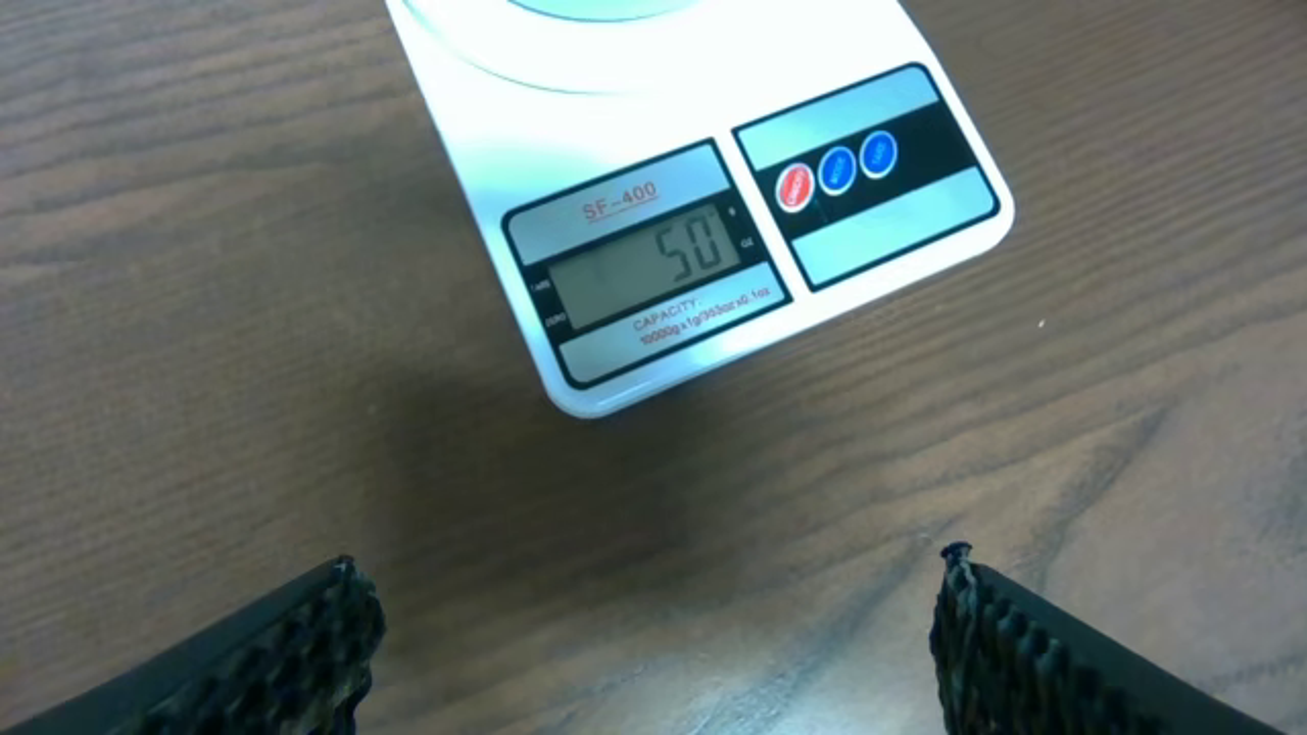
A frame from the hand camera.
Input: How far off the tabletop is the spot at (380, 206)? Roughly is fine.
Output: 0 inches
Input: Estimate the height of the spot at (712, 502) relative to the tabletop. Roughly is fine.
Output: 0 inches
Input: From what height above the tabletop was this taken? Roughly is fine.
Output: 7 inches
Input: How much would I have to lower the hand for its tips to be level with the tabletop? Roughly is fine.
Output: 3 inches
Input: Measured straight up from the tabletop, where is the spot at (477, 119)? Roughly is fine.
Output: 1 inch
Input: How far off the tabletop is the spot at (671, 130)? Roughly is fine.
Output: 1 inch
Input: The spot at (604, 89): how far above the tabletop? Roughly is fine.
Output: 1 inch
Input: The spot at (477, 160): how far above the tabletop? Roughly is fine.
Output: 1 inch
